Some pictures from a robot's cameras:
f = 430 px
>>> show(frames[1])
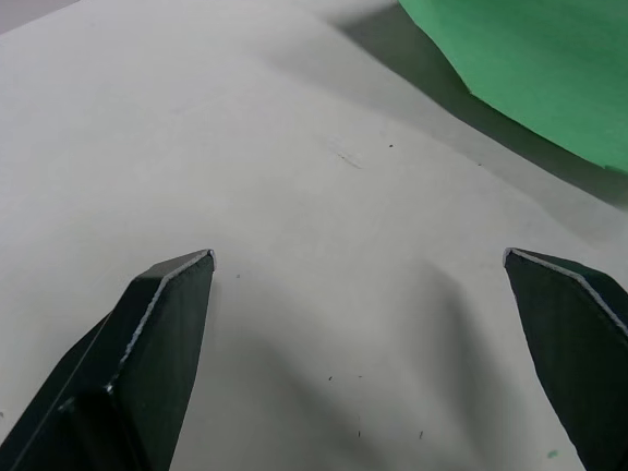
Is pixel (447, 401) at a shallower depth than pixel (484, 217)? Yep.
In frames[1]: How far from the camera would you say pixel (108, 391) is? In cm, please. Around 5.7cm.
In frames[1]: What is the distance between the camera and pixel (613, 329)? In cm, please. Around 6.4cm.
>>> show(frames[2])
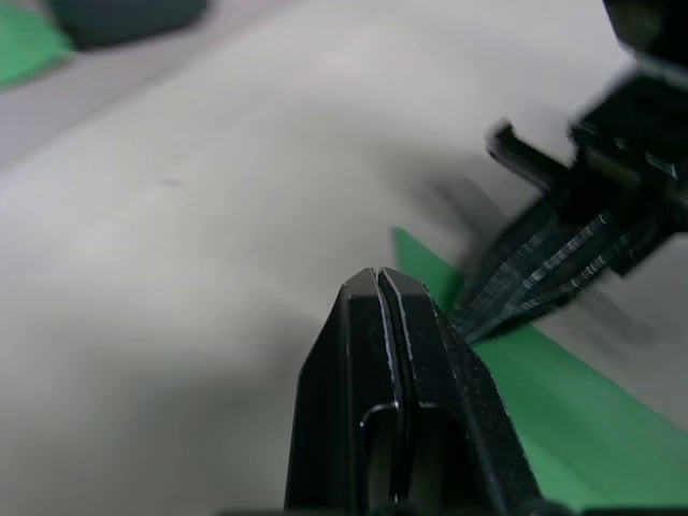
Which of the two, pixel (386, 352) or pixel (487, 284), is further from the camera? Pixel (487, 284).
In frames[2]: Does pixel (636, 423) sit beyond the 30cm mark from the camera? Nope.
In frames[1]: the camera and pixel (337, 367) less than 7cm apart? Nope.
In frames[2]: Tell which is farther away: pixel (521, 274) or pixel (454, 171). Pixel (454, 171).
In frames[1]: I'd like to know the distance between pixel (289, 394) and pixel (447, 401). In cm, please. Around 4.2cm.
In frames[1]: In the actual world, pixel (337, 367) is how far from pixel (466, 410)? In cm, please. Around 3.6cm.
